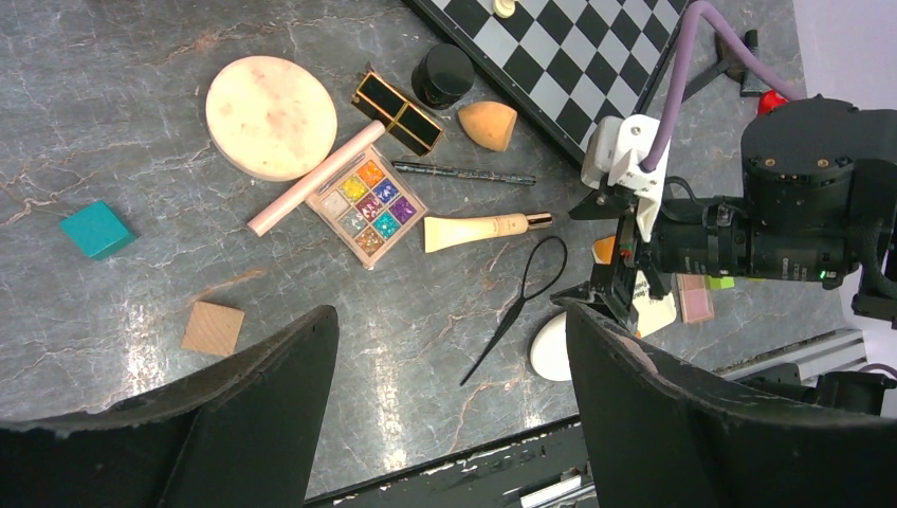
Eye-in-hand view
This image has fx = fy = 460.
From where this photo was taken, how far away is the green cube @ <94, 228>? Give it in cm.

26.3 cm

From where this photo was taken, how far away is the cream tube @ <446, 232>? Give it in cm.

38.1 cm

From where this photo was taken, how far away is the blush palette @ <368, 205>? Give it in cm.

35.9 cm

